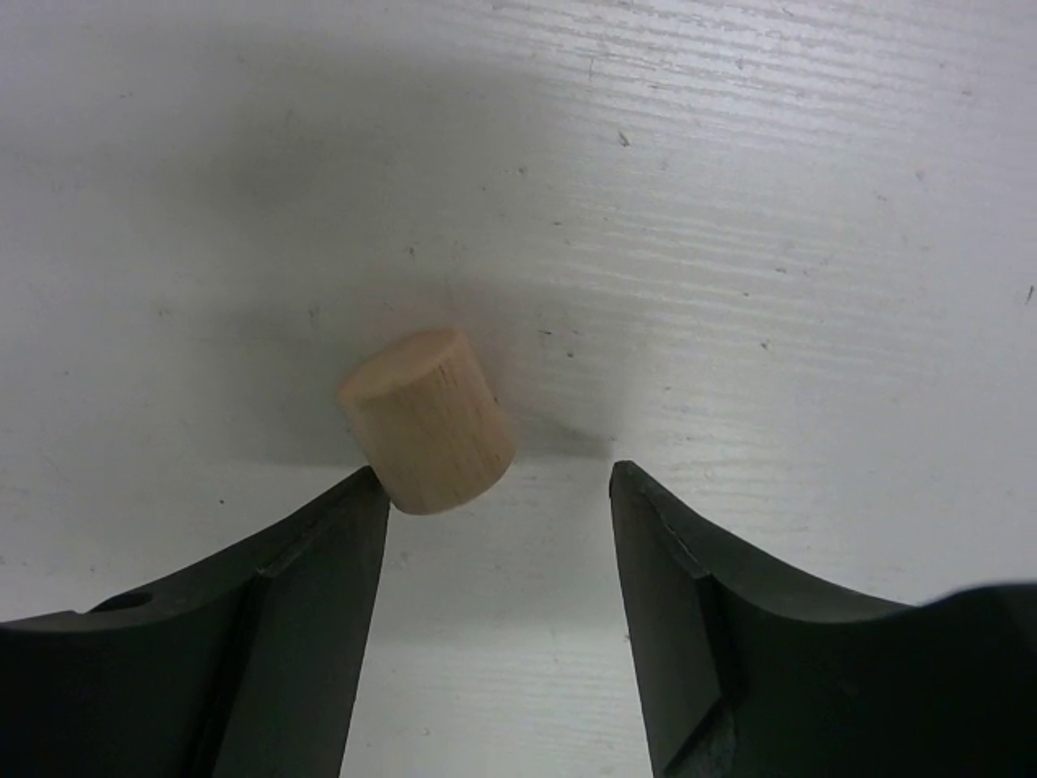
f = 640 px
need width of the pale round wooden cylinder
roughly 3.0 cm
